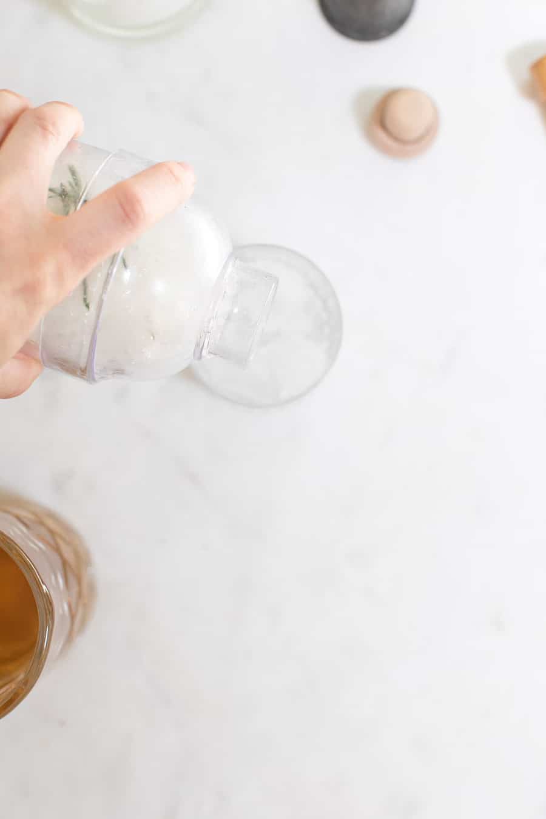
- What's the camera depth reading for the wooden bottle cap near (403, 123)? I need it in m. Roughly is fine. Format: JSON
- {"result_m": 0.62}
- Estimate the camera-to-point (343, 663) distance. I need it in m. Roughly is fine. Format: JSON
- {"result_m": 0.63}
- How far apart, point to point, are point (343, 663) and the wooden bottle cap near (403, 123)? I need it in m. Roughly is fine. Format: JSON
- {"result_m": 0.28}
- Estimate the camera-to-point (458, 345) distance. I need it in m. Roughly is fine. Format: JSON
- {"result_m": 0.64}
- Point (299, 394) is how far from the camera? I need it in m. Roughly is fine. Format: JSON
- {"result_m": 0.63}
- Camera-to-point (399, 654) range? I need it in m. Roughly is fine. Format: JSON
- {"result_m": 0.63}
